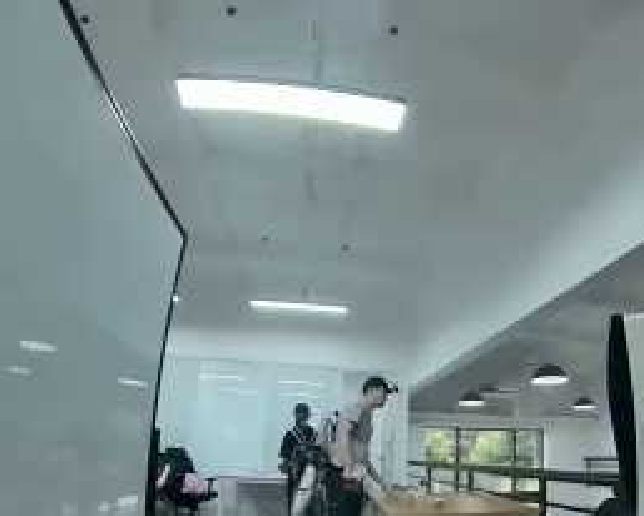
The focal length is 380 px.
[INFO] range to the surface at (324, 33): 237.5 centimeters.
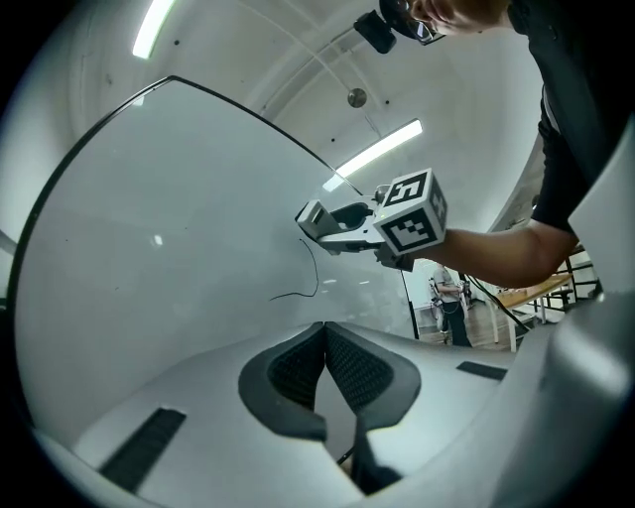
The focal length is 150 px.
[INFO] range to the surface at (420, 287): 379.0 centimeters.
